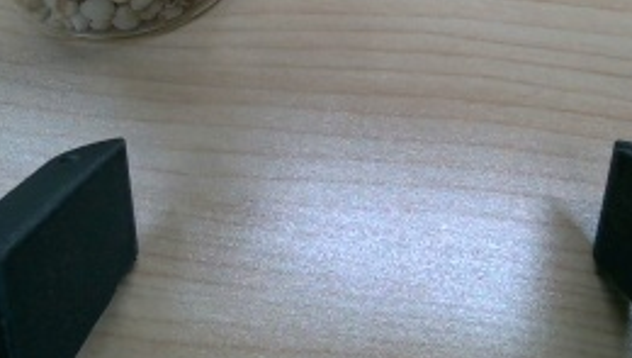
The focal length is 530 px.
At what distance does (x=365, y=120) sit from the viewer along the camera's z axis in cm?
11.3

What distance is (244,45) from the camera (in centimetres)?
12.0

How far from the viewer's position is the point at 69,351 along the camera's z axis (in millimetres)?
71

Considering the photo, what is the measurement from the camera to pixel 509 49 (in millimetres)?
120

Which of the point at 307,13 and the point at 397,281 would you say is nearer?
the point at 397,281

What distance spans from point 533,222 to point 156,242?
7.3 centimetres

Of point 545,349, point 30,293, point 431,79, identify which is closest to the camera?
point 30,293

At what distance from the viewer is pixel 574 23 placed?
0.403 feet

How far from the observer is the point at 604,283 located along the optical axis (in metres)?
0.099

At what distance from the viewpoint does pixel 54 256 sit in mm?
66

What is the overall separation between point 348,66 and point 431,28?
0.023m

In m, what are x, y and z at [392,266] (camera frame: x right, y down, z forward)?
(0.014, 0.016, 0.100)

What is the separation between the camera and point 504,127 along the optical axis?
112 millimetres

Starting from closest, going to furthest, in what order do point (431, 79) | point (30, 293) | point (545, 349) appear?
point (30, 293), point (545, 349), point (431, 79)

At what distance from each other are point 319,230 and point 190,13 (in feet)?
0.196

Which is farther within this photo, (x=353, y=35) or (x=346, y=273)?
(x=353, y=35)

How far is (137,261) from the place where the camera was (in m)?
0.101

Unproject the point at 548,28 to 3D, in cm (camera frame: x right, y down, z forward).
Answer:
(5.5, -3.6, 12.2)

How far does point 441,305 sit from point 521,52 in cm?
6.1

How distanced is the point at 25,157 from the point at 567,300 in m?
0.110

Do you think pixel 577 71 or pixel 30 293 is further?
pixel 577 71

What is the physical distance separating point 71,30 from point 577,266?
11.8 centimetres

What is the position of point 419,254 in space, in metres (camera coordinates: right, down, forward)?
(0.020, 0.014, 0.101)
